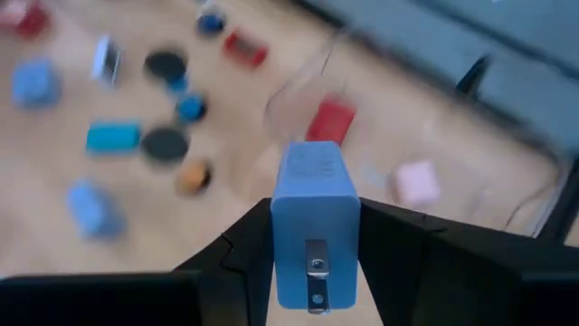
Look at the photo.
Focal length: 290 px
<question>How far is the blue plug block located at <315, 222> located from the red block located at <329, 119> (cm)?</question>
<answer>28.8 cm</answer>
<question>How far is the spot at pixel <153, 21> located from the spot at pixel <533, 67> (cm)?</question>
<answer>59.3 cm</answer>
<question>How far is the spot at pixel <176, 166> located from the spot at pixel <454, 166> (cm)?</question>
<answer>36.1 cm</answer>
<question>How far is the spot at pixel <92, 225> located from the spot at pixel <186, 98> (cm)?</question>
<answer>19.8 cm</answer>
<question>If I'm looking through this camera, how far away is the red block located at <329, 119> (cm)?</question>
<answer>36.7 cm</answer>
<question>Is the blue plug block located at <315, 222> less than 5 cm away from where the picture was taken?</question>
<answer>No</answer>
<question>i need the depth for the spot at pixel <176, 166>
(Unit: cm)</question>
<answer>37.9 cm</answer>
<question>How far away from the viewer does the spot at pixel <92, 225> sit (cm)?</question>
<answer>30.4 cm</answer>
